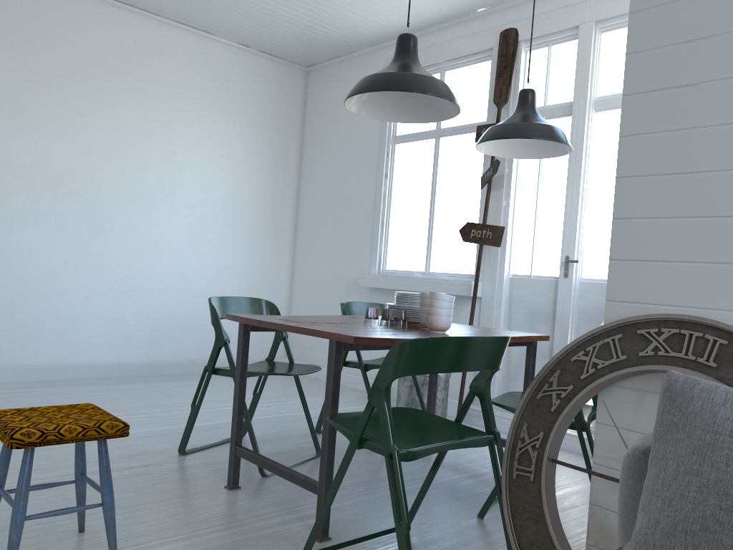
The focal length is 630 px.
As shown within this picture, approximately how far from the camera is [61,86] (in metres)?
5.89

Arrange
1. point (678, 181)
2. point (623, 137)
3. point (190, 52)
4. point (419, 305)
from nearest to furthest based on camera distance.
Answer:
point (678, 181) < point (623, 137) < point (419, 305) < point (190, 52)

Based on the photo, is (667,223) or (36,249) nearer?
(667,223)

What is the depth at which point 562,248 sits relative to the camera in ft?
16.5

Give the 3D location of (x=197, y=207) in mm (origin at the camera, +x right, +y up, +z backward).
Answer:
(-1826, 857, -6874)

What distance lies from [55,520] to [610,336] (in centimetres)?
247

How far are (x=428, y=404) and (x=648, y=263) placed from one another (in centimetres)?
248

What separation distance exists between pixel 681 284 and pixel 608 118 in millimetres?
3170

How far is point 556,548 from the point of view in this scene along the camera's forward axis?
2.19m

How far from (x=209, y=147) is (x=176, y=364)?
2374 millimetres

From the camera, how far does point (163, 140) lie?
657 cm

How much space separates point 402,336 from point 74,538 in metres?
1.63

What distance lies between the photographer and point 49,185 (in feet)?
19.3

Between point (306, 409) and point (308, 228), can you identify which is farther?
point (308, 228)

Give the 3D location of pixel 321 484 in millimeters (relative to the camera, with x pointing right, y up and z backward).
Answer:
(-202, -877, -2815)

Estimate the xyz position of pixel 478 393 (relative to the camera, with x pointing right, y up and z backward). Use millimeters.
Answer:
(482, -460, -2729)

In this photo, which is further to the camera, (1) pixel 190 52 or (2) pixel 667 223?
(1) pixel 190 52

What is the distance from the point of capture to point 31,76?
5.71m

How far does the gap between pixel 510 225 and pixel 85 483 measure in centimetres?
395

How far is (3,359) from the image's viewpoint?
5.69 metres

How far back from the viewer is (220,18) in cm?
640

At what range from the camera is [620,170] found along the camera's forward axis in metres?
2.28

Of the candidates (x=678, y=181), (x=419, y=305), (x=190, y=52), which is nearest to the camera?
(x=678, y=181)
